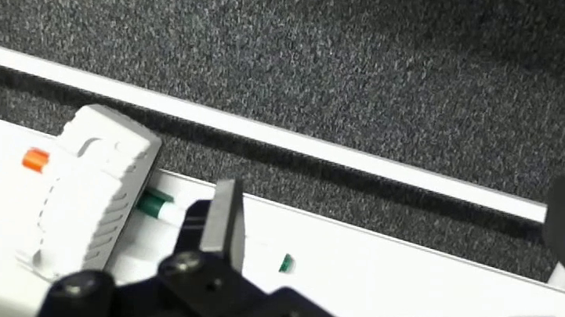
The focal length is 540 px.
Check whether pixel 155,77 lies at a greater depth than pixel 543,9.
yes
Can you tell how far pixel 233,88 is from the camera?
~108.9 centimetres
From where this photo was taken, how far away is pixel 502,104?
~100.5 centimetres
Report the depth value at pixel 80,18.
~111.7 centimetres
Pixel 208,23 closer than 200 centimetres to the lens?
yes
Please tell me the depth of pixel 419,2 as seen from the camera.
~98.7 centimetres
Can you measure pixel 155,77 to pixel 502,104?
~68.3 centimetres
